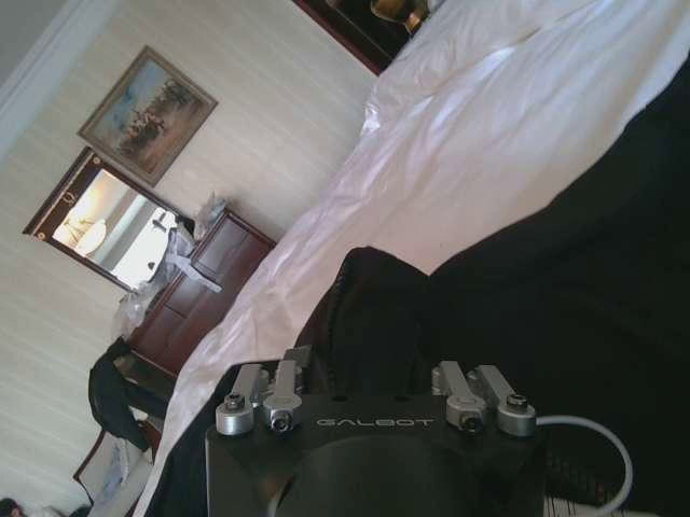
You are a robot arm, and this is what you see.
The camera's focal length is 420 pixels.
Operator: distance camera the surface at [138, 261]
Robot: Around 3113 millimeters
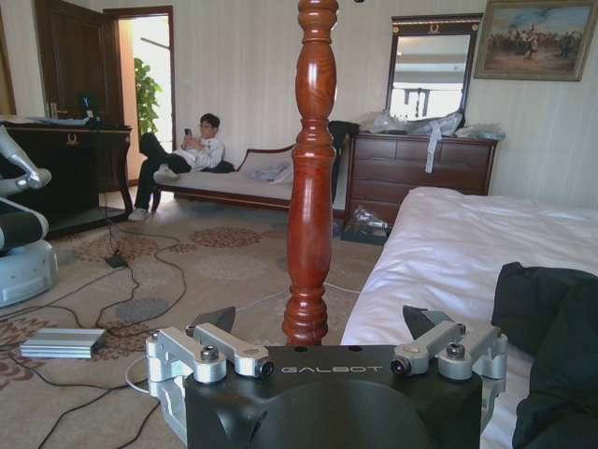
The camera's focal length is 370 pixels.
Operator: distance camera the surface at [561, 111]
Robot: Around 3090 millimeters
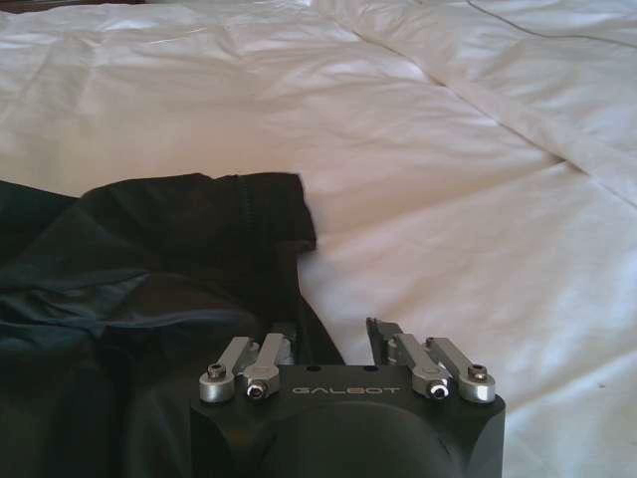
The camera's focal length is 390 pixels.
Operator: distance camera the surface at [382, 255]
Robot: Around 306 millimeters
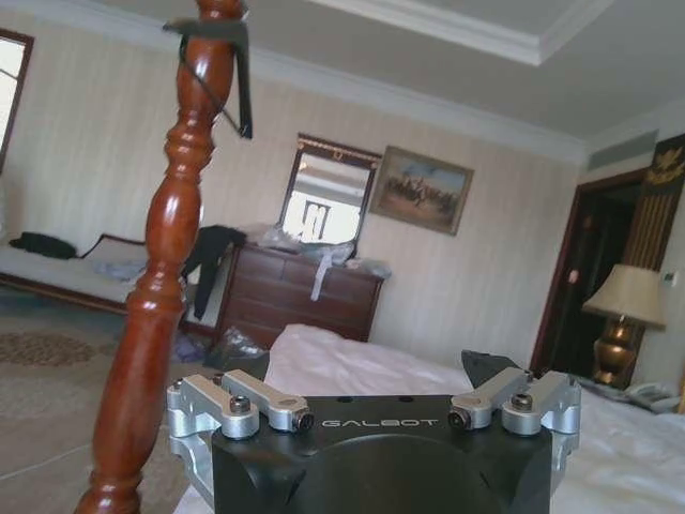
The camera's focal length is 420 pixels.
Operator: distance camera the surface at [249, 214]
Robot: Around 3666 millimeters
